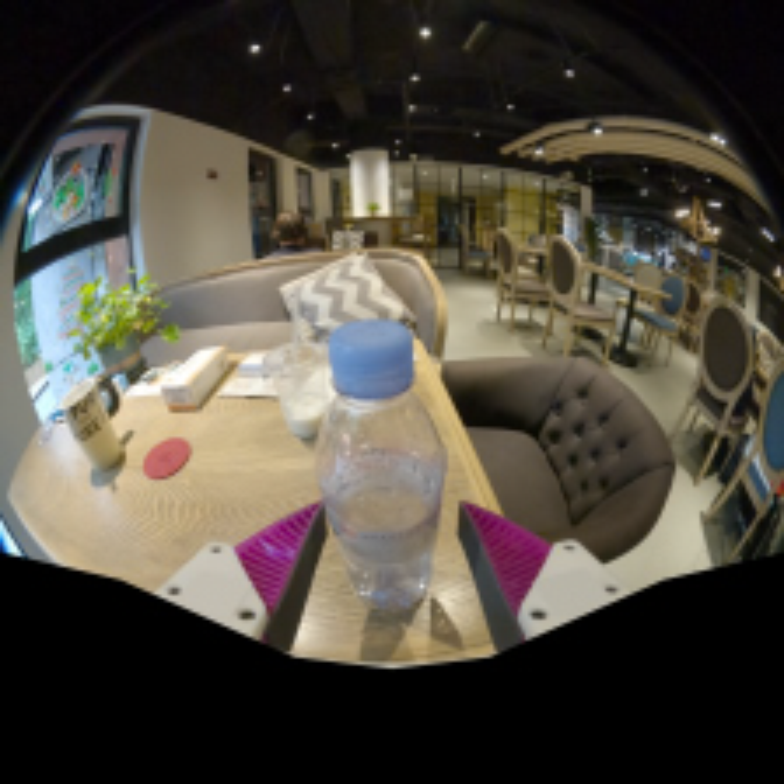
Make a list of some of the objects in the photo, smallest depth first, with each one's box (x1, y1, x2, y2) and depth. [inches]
- red round coaster: [144, 438, 192, 480], 13.4 in
- glass of milk: [273, 343, 332, 441], 13.9 in
- white tissue box: [161, 346, 228, 413], 18.0 in
- dark tufted armchair: [441, 357, 676, 560], 26.1 in
- gray chevron pillow: [280, 252, 416, 340], 49.9 in
- gray sofa: [140, 248, 448, 368], 58.1 in
- wooden dining chair: [542, 234, 616, 364], 72.3 in
- wooden dining chair: [497, 228, 550, 329], 102.3 in
- wooden dining chair: [458, 224, 494, 276], 217.4 in

